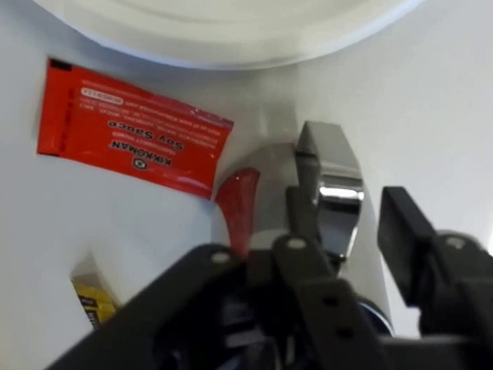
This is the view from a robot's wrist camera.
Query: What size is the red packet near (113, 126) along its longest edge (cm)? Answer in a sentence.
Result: The overall length of the red packet near (113, 126) works out to 8.3 cm.
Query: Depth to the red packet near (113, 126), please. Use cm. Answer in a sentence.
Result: From the lens, the red packet near (113, 126) is about 24.1 cm away.
